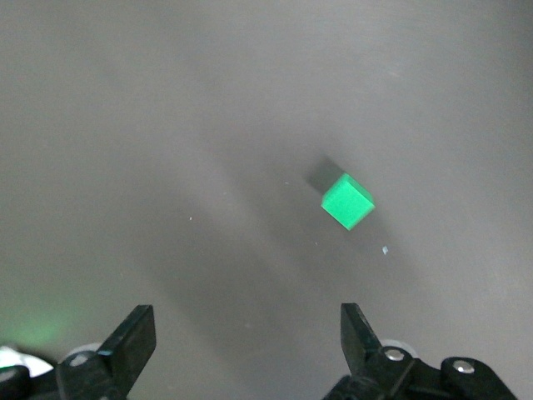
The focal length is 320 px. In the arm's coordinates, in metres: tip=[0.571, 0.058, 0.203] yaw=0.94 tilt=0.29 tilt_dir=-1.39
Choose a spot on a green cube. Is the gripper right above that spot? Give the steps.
Green cube: pixel (348, 203)
Going straight down, the gripper lands at: (296, 207)
Error right in the picture ~ 0.054 m
Error up in the picture ~ 0.015 m
Picture right, in the arm's axes = (cos(yaw), sin(yaw)) = (cos(0.94), sin(0.94)) = (0.590, 0.808)
Picture up, in the arm's axes = (-sin(yaw), cos(yaw)) = (-0.808, 0.590)
Move = error right * picture right + error up * picture up = 0.054 * (0.590, 0.808) + 0.015 * (-0.808, 0.590) = (0.020, 0.052) m
Target = tip + move = (0.571, 0.058) + (0.020, 0.052) = (0.591, 0.110) m
Length of the move = sqrt(0.020**2 + 0.052**2) = 0.056 m
Lined up (within 0.02 m)? 0.056 >= 0.02, so no
